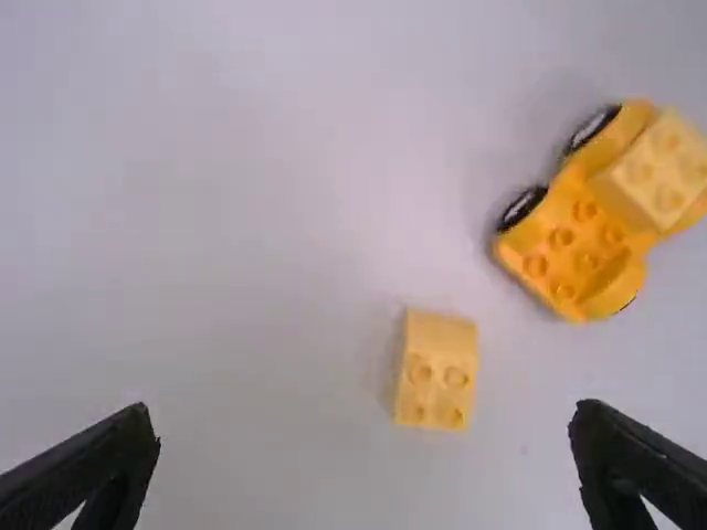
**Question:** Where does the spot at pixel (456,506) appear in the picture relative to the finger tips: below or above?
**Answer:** Below

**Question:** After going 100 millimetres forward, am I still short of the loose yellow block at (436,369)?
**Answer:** No

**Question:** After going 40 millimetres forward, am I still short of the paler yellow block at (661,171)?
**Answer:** Yes

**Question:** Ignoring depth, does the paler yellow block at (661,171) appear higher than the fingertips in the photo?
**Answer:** Yes

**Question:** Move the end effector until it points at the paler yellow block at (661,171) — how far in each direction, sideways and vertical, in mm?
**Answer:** Right: 116 millimetres / up: 34 millimetres

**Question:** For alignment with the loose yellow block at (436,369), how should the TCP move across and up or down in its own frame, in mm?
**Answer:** Right: 30 millimetres / down: 44 millimetres

